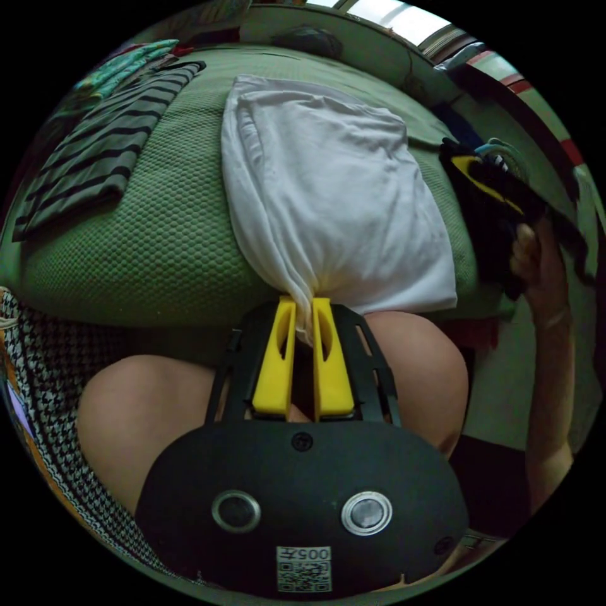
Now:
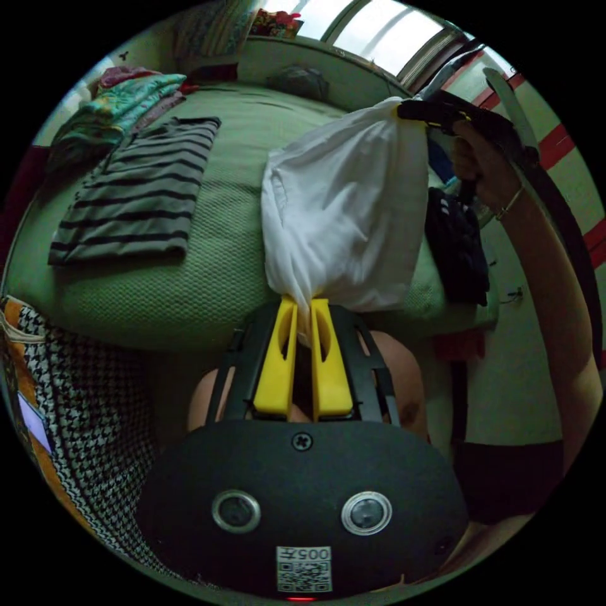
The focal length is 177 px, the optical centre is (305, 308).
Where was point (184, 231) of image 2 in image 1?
[125, 167]
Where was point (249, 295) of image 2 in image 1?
[194, 242]
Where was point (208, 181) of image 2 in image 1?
[172, 112]
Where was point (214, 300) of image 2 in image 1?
[147, 253]
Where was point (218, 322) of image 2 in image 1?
[153, 285]
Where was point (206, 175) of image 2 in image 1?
[170, 107]
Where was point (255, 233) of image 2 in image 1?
[217, 158]
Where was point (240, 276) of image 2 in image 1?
[186, 214]
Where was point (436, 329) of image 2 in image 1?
[461, 313]
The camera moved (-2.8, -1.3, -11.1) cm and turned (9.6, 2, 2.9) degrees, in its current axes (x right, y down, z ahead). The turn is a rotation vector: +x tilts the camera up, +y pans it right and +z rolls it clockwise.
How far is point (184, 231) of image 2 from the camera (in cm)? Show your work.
In image 1: (125, 167)
Lens distortion: too large to triangulate
Depth by eye ≈ 21.3 cm
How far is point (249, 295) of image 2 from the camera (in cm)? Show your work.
In image 1: (194, 242)
Lens distortion: too large to triangulate
Depth by eye ≈ 25.7 cm
